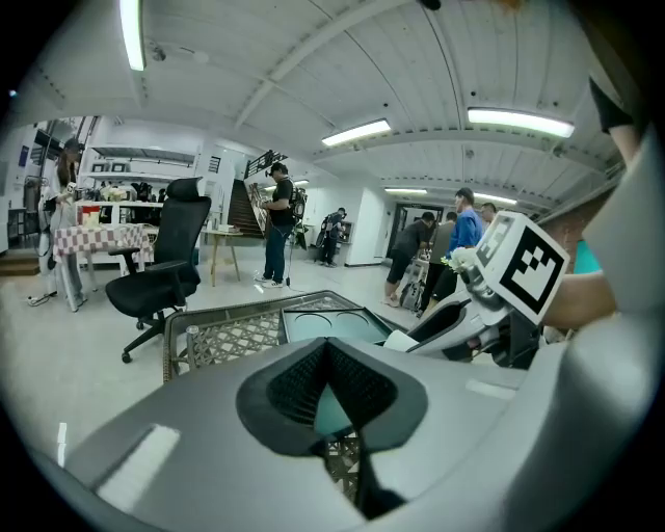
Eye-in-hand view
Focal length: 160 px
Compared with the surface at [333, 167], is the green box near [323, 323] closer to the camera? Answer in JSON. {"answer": true}
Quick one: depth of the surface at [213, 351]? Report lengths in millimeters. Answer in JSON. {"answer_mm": 269}
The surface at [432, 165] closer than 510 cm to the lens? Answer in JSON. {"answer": true}
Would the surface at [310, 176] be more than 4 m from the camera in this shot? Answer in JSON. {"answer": true}
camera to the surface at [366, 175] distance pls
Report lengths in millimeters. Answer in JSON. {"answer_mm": 4000}
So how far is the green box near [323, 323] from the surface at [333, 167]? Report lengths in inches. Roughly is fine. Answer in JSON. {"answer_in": 192}
